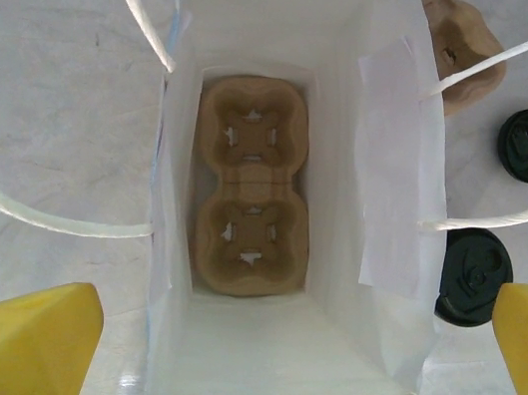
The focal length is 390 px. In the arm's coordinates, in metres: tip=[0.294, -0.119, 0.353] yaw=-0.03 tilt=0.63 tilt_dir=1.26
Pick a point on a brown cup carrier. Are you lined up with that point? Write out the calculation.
Brown cup carrier: at (253, 239)
Where the gripper would land if it went straight down: (233, 237)
Offset right in the image ≈ 0.021 m
Offset up in the image ≈ -0.002 m
Image right, in the arm's axes = (cos(yaw), sin(yaw)) = (cos(-0.03), sin(-0.03)) = (1.000, -0.030)
Image up, in the arm's axes = (-sin(yaw), cos(yaw)) = (0.030, 1.000)
Move = offset right × image right + offset up × image up = 0.021 × (1.000, -0.030) + (-0.002) × (0.030, 1.000) = (0.021, -0.003) m
New position = tip + move = (0.294, -0.119) + (0.021, -0.003) = (0.315, -0.122) m
Length of the move = √(0.021² + (-0.003)²) = 0.021 m
Lined up (within 0.02 m)? 0.021 ≥ 0.02, so no
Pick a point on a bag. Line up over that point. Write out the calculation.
Bag: at (314, 15)
Where the gripper would land if it went straight down: (233, 237)
Offset right in the image ≈ 0.042 m
Offset up in the image ≈ 0.150 m
Image right, in the arm's axes = (cos(yaw), sin(yaw)) = (cos(-0.03), sin(-0.03)) = (1.000, -0.030)
Image up, in the arm's axes = (-sin(yaw), cos(yaw)) = (0.030, 1.000)
Move = offset right × image right + offset up × image up = 0.042 × (1.000, -0.030) + 0.150 × (0.030, 1.000) = (0.046, 0.149) m
New position = tip + move = (0.294, -0.119) + (0.046, 0.149) = (0.340, 0.030) m
Length of the move = √(0.046² + 0.149²) = 0.156 m
Lined up to begin with (within 0.02 m)? 0.156 ≥ 0.02, so no
